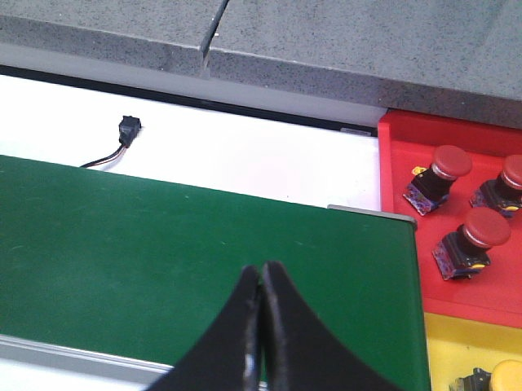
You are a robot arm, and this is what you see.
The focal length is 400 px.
How far are the pincers' tips from the grey stone slab near column 439, row 57?
[A] 26.1 cm [B] 44.2 cm
[B] 44.2 cm

gripper-frame offset to the yellow tray near column 462, row 345?
[A] left: 17.4 cm, down: 18.5 cm and forward: 18.7 cm [B] right: 17.4 cm, down: 18.5 cm and forward: 18.7 cm [C] left: 17.4 cm, up: 18.5 cm and forward: 18.7 cm [D] right: 17.4 cm, up: 18.5 cm and forward: 18.7 cm
[B] right: 17.4 cm, down: 18.5 cm and forward: 18.7 cm

Relative move from jaws to the red tray near column 488, row 297?
[A] right: 21.3 cm, down: 16.3 cm and forward: 22.7 cm [B] left: 21.3 cm, down: 16.3 cm and forward: 22.7 cm [C] right: 21.3 cm, up: 16.3 cm and forward: 22.7 cm [D] left: 21.3 cm, up: 16.3 cm and forward: 22.7 cm
[A] right: 21.3 cm, down: 16.3 cm and forward: 22.7 cm

Looking at the image, is the small black connector near column 129, row 125 situated on the gripper's left or right?
[A] left [B] right
[A] left

